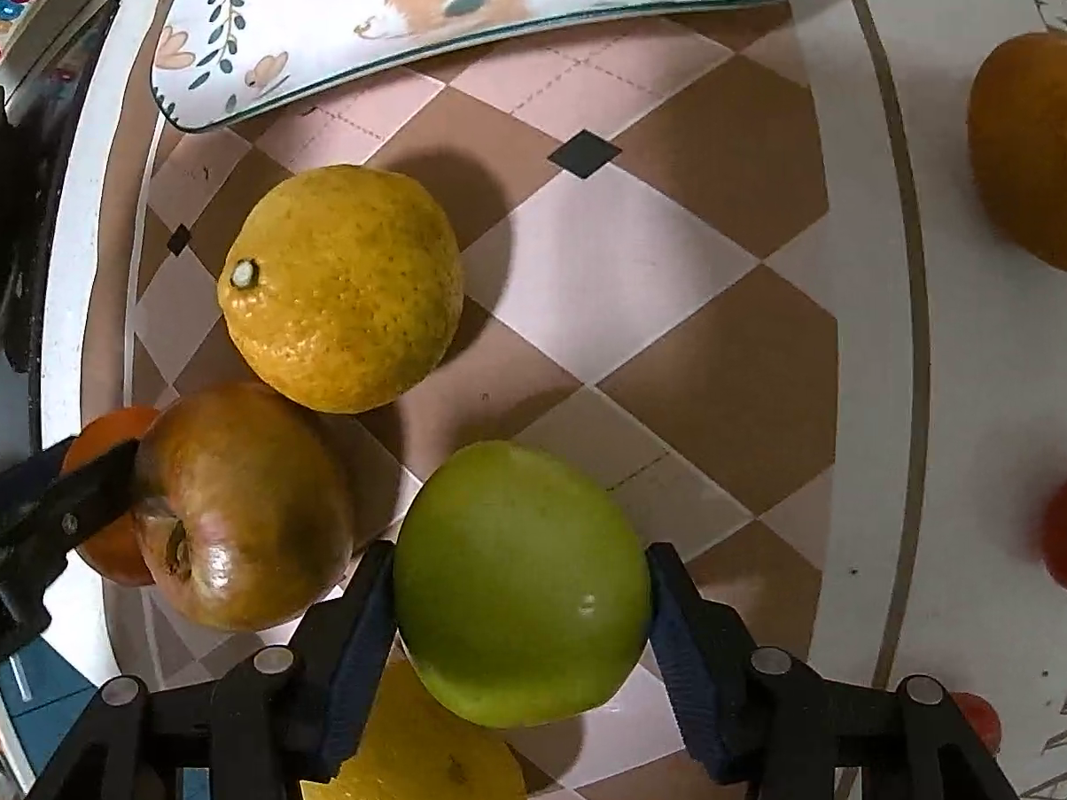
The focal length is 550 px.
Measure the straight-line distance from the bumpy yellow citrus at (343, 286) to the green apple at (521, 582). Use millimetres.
Approximately 63 mm
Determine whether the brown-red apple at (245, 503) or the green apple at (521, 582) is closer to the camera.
The green apple
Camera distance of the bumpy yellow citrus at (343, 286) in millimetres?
Approximately 99 mm
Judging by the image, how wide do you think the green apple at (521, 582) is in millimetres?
Approximately 47 mm
